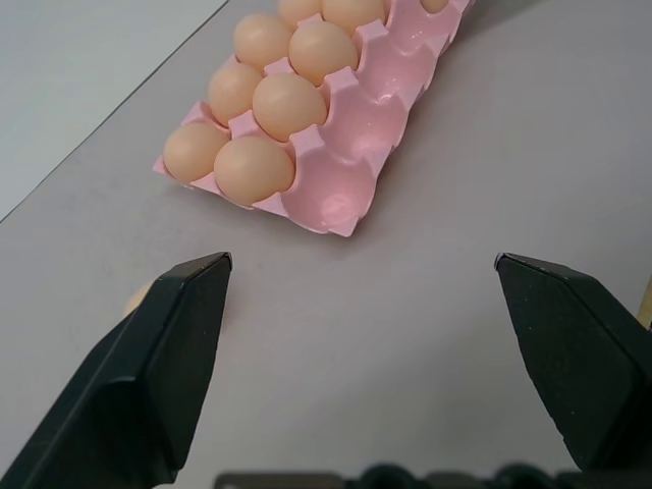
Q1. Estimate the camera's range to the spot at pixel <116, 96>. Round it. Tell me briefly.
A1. Maybe 33 cm.

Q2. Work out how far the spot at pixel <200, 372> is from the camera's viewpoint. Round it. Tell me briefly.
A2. Estimated at 8 cm.

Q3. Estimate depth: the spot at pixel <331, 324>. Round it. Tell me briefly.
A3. Depth: 20 cm.

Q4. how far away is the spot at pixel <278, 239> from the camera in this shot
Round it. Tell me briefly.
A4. I'd estimate 23 cm.

